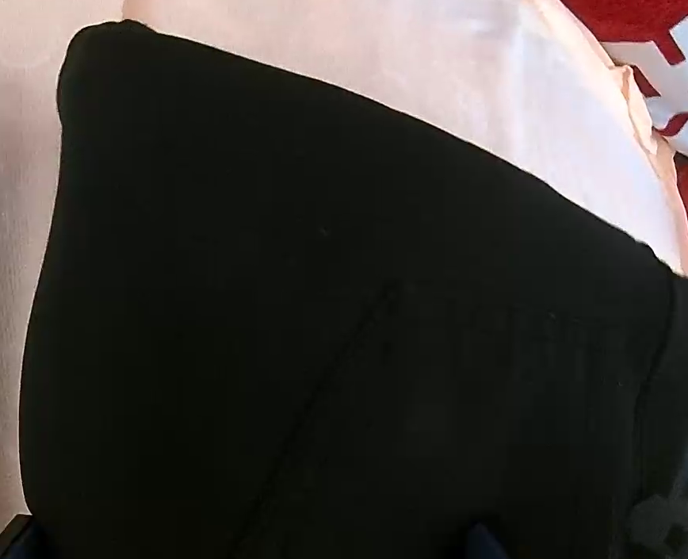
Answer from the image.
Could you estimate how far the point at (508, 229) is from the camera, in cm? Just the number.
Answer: 13.6
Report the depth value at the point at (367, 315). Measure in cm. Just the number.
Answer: 10.9
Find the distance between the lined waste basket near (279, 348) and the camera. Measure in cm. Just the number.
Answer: no lined waste basket in view
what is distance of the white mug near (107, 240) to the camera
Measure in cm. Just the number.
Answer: white mug not visible
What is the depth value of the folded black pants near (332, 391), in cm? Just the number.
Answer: 10.2
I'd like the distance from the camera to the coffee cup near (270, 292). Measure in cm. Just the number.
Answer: not in this picture
